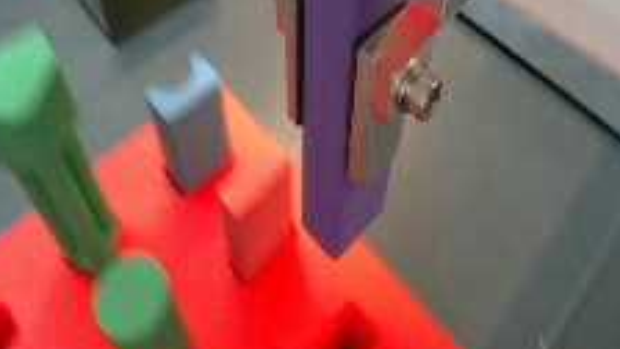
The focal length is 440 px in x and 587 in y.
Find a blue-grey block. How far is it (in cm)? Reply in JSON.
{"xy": [189, 117], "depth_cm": 25.0}
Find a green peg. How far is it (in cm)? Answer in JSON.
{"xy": [20, 101], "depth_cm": 17.2}
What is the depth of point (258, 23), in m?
0.438
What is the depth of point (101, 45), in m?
0.417
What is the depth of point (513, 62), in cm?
42.2
